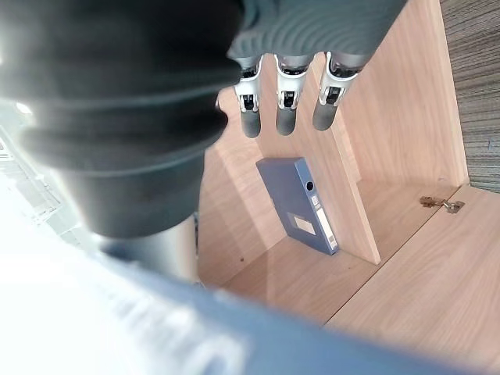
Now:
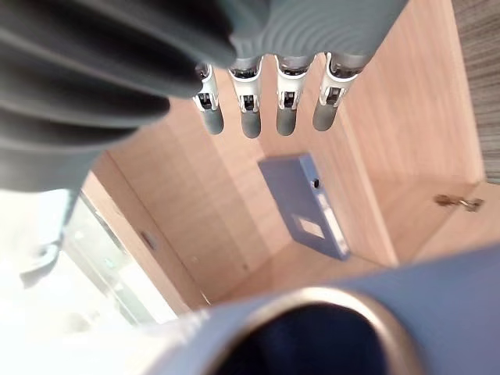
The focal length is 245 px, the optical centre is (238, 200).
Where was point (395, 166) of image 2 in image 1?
[386, 168]
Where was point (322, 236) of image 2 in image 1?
[314, 233]
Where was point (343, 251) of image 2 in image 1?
[332, 247]
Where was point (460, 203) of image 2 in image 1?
[442, 205]
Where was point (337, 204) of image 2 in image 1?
[328, 204]
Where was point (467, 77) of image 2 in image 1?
[455, 88]
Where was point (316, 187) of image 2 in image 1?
[309, 188]
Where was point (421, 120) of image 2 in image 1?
[411, 126]
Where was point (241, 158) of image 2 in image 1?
[240, 159]
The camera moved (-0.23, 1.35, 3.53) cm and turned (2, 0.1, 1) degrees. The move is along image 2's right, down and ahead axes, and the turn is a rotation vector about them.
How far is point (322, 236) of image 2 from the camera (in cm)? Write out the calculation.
In image 1: (314, 233)
Lens distortion: small
Without the rotation = (314, 233) rotated by (-2, -0.1, -1) degrees = (315, 240)
Shift in x = 315 - 322 = -7 px, too small to triangulate
Depth ≈ 43.3 cm
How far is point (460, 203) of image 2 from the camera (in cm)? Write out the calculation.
In image 1: (442, 205)
Lens distortion: small
Without the rotation = (442, 205) rotated by (-2, -0.1, -1) degrees = (442, 210)
Shift in x = 442 - 460 = -18 px
Pixels from centre = 442 - 238 = 204 px
Depth = (focal length * move right - pixels from centre * move ahead) / shift = (245 * (-0.23) - 204 * 3.53) / (-18) = (-56.35 - 720.12) / (-18) = -776.47 / (-18) = 43.1 cm
